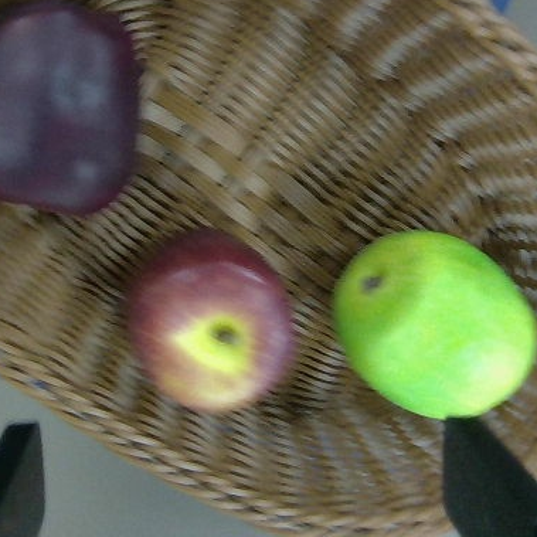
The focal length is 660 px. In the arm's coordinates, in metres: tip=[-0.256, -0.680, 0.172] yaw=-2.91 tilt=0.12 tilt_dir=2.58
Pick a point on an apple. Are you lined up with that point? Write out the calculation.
Apple: pixel (210, 330)
Going straight down, the gripper lands at: (194, 276)
Offset right in the picture ≈ 0.006 m
Offset up in the picture ≈ -0.022 m
Picture right, in the arm's axes = (cos(yaw), sin(yaw)) = (cos(-2.91), sin(-2.91)) = (-0.973, -0.230)
Picture up, in the arm's axes = (-sin(yaw), cos(yaw)) = (0.230, -0.973)
Move = offset right × picture right + offset up × picture up = 0.006 × (-0.973, -0.230) + (-0.022) × (0.230, -0.973) = (-0.011, 0.020) m
Target = tip + move = (-0.256, -0.680) + (-0.011, 0.020) = (-0.267, -0.660) m
Length of the move = √((-0.011)² + 0.020²) = 0.023 m
Lined up (within 0.02 m)? 0.023 ≥ 0.02, so no
